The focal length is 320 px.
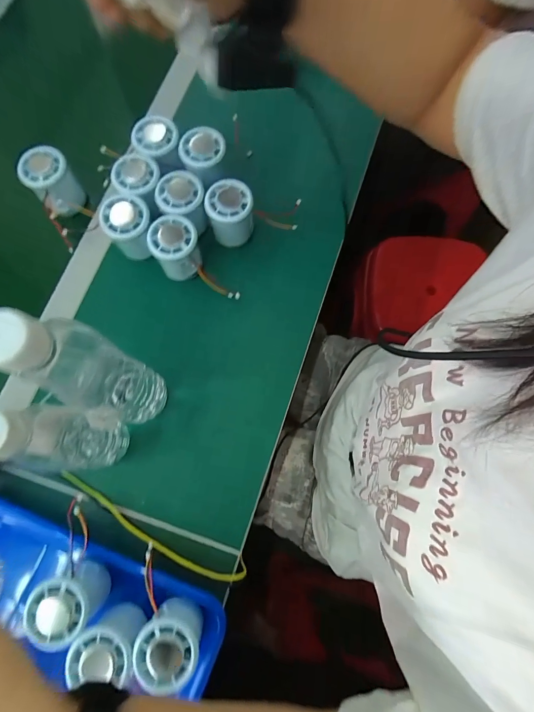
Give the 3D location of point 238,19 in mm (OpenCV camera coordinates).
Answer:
(-21, -251, 262)

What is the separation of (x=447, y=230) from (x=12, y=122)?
115.9cm

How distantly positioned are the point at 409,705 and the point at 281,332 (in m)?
0.430

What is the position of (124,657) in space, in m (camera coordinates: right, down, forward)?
(-0.125, 0.269, 0.260)

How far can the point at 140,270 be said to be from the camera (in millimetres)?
448

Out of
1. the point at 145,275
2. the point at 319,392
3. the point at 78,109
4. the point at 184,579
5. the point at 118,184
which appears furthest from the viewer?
the point at 78,109

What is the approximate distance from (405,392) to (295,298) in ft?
0.861

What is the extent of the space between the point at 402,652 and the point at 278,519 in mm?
269

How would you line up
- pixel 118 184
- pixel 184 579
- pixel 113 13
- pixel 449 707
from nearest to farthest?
1. pixel 449 707
2. pixel 113 13
3. pixel 184 579
4. pixel 118 184

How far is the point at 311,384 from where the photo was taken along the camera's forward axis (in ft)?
1.880

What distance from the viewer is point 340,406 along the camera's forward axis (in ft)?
1.560

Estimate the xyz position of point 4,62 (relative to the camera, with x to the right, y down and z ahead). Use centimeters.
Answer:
(-56.1, -61.9, 72.7)

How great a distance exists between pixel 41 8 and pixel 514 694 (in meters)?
1.142

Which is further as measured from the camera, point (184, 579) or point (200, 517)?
point (200, 517)

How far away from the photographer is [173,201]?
39.8 centimetres

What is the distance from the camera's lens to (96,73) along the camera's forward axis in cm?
79.4

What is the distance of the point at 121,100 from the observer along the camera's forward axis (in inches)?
33.77

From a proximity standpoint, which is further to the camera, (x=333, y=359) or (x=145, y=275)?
(x=333, y=359)

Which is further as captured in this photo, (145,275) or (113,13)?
(145,275)

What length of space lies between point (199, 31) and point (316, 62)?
98 millimetres

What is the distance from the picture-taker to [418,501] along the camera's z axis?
0.229 metres

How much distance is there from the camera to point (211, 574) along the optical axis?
328mm

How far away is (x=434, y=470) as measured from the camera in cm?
23.0
